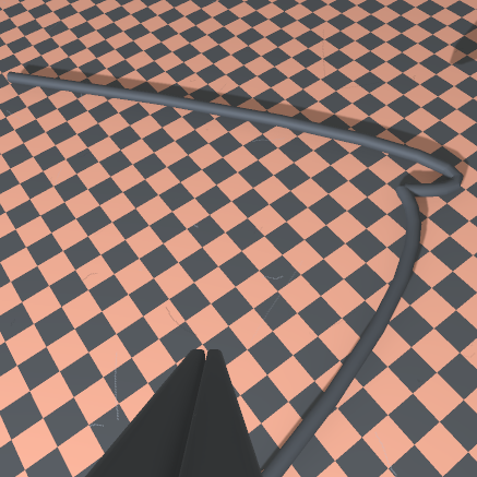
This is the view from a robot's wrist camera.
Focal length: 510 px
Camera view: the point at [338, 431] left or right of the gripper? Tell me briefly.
Right.
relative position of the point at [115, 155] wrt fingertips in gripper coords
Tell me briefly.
About 0.065m to the left, 0.025m up and 0.180m forward.
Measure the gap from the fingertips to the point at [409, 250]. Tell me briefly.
About 0.144m.
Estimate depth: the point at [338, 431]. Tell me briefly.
It's about 0.192m away.
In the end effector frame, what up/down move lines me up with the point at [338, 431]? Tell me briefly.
Shift 0.067m down to line up.
